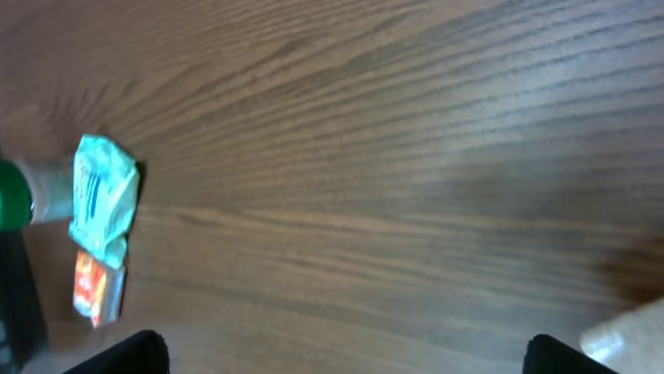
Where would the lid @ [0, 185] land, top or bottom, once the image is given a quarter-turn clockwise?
top
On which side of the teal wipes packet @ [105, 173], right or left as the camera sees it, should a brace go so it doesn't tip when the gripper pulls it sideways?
right
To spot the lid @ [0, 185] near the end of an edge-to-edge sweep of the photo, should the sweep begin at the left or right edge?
right
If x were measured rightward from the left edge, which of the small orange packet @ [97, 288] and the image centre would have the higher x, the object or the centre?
the centre
